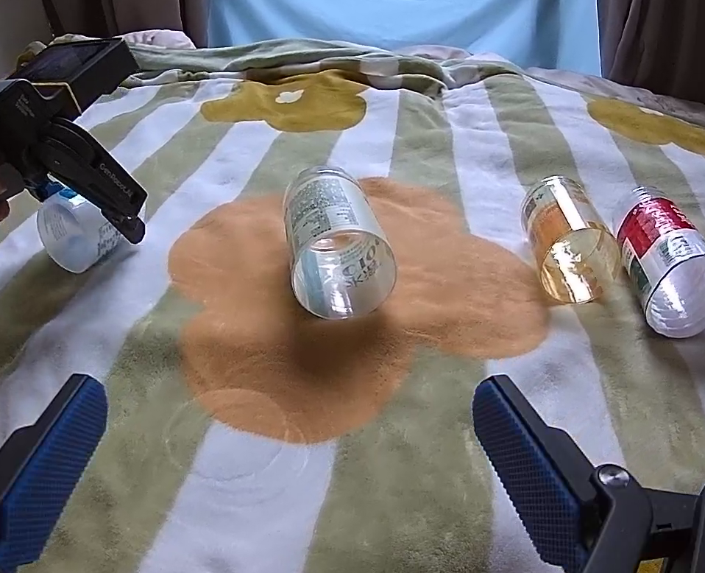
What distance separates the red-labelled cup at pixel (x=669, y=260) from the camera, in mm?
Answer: 235 mm
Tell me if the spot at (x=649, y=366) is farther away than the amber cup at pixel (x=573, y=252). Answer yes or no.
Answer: No
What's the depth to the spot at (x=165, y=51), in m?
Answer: 0.735 m
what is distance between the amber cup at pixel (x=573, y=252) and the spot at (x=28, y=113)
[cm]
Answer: 33.4 cm
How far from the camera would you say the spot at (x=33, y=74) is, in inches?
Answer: 7.8 in
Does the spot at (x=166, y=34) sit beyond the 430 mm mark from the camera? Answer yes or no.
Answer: Yes
